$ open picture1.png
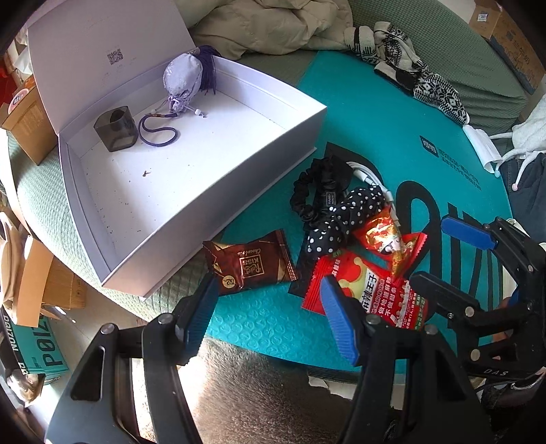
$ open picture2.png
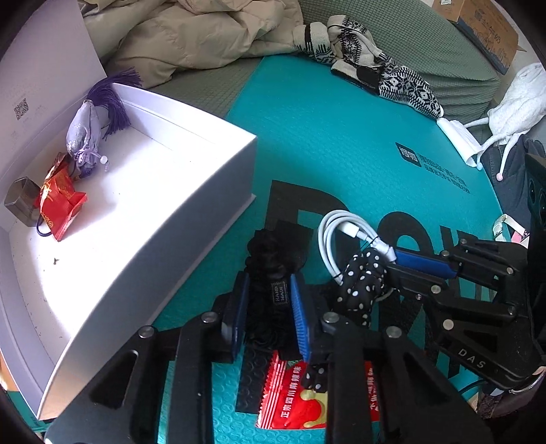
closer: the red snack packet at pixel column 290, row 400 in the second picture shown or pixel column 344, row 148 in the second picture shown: The red snack packet at pixel column 290, row 400 in the second picture shown
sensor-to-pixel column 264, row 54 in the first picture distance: 33.4 cm
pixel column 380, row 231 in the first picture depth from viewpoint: 15.9 cm
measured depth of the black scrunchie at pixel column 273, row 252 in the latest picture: 12.0 cm
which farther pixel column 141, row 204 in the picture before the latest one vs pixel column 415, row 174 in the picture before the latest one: Pixel column 415, row 174 in the picture before the latest one
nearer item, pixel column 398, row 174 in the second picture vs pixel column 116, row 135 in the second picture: Pixel column 116, row 135 in the second picture
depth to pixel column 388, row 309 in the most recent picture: 13.5 cm
